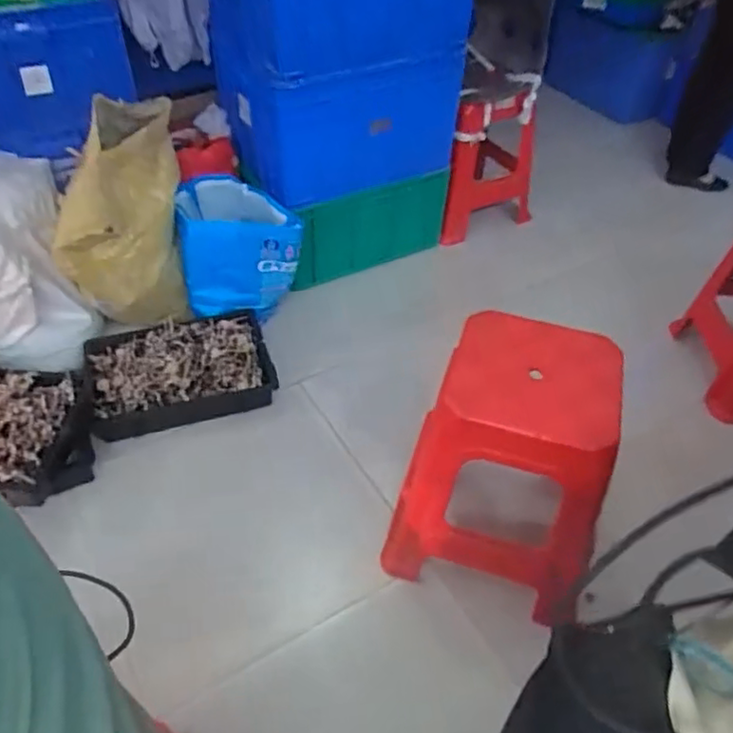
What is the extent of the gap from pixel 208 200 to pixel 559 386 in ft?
3.56

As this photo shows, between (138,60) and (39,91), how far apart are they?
0.26 metres

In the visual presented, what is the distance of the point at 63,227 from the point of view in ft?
4.76

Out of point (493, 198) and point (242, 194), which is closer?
point (242, 194)

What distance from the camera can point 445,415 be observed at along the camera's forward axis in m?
1.01

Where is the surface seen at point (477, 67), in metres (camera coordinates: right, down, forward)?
(0.365, -0.984, 2.043)

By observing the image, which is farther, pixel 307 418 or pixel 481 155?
pixel 481 155

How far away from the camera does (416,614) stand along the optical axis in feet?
3.93

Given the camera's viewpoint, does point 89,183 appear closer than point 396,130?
Yes

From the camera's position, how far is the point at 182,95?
5.982 feet

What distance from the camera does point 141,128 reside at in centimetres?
139.2

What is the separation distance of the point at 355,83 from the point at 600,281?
1042 millimetres

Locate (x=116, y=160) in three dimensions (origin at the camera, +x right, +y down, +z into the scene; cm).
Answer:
(-55.3, -45.4, 137.0)

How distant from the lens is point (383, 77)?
1568mm

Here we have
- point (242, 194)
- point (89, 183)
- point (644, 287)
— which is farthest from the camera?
point (644, 287)

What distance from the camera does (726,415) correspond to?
1.69 m

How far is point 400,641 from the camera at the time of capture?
3.877 ft

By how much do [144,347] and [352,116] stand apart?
80.7 cm

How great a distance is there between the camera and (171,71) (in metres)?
1.64

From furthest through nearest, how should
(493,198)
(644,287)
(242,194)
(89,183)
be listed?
(493,198), (644,287), (242,194), (89,183)

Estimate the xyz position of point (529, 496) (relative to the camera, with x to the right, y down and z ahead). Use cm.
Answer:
(36.0, 28.7, 137.2)

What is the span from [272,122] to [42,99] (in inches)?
22.19

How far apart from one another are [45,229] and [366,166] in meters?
0.87
